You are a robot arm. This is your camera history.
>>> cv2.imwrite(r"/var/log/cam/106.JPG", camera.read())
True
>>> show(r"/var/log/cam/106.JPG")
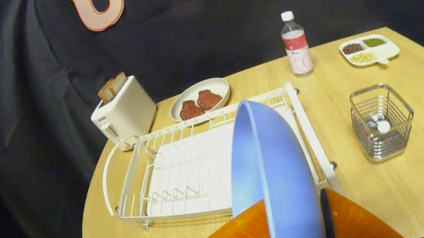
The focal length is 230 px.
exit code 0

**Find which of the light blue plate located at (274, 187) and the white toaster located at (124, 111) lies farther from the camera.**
The white toaster

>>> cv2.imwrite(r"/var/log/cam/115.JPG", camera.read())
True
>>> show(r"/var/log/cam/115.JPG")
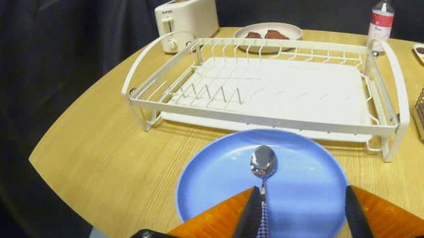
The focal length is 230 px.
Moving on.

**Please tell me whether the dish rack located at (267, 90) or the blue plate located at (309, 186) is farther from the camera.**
The dish rack

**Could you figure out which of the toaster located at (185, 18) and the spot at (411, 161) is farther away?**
The toaster located at (185, 18)

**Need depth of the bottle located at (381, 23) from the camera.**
37.4 cm

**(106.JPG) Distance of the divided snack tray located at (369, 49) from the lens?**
46.7 cm

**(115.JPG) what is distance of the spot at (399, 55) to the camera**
42.6 cm

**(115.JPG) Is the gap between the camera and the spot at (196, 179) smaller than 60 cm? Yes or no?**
Yes

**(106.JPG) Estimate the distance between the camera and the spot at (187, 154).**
51.2 cm

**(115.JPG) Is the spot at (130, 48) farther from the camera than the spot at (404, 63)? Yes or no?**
Yes

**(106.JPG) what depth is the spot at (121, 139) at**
62.6 cm

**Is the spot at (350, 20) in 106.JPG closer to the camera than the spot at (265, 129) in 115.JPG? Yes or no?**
No

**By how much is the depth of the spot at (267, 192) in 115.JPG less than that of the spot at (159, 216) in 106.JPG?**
9.4 cm

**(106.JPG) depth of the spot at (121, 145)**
64.9 cm

